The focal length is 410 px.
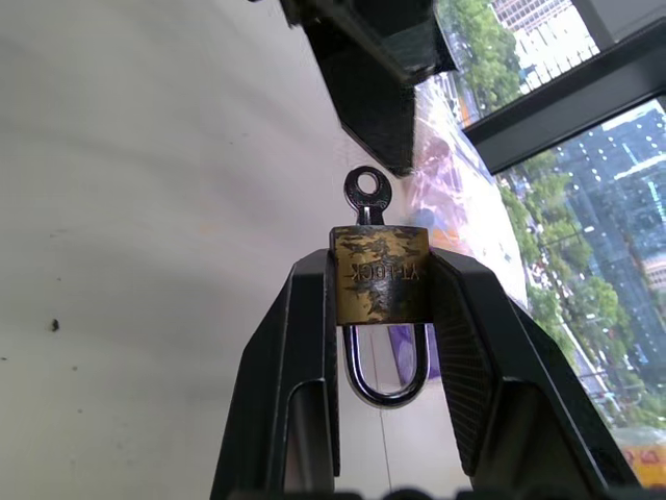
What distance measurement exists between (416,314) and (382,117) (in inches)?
2.25

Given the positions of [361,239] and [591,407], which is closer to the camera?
[591,407]

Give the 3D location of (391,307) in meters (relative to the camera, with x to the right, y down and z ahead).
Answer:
(0.015, 0.013, 0.094)

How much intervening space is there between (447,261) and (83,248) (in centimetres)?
17.6

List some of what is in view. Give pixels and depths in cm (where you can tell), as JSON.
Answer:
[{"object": "key", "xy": [366, 193]}, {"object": "brass padlock", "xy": [381, 277], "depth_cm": 9.6}, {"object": "silvery shackle", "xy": [385, 375]}]

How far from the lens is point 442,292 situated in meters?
0.087

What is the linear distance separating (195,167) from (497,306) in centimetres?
24.9

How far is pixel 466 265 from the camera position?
0.091m

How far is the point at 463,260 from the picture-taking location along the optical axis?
0.312ft

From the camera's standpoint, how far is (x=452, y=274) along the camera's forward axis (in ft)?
0.277

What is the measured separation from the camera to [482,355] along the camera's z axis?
63mm

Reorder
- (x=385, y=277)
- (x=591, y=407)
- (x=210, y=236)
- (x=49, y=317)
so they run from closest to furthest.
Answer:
(x=591, y=407) < (x=385, y=277) < (x=49, y=317) < (x=210, y=236)

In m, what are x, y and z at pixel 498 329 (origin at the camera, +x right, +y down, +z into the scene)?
(0.028, 0.013, 0.066)

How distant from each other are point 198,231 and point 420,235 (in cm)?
18.4

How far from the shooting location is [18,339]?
160 mm

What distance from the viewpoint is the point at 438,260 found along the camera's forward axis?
96 mm

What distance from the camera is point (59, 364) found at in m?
0.167

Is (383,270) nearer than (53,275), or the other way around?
(383,270)
